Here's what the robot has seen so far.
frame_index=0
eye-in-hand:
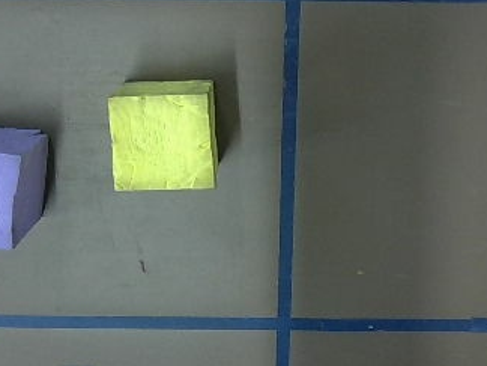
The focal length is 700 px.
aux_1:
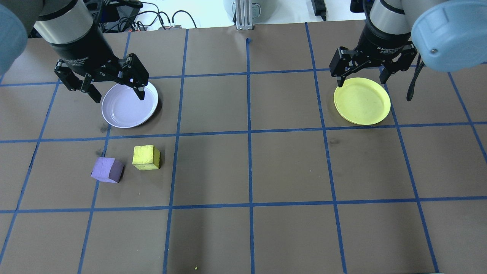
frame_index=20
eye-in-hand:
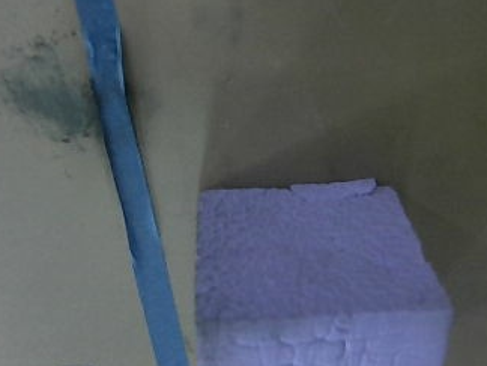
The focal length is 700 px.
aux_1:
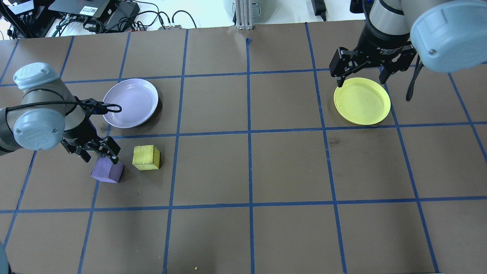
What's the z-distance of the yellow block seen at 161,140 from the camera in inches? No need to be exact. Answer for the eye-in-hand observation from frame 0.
roughly 17 inches
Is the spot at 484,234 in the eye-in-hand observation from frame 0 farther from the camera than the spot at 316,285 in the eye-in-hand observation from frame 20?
yep
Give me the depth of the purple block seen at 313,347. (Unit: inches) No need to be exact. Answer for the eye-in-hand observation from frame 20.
roughly 6 inches
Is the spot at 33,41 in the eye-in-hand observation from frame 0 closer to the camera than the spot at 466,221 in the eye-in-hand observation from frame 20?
nope
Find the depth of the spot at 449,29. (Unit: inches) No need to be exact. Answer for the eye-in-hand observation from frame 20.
roughly 7 inches
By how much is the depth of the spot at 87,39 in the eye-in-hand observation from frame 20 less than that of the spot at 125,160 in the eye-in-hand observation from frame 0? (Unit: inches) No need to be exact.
10 inches
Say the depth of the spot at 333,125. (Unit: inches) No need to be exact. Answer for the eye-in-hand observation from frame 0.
roughly 19 inches
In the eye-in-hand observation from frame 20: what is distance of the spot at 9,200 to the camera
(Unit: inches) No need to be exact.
roughly 8 inches
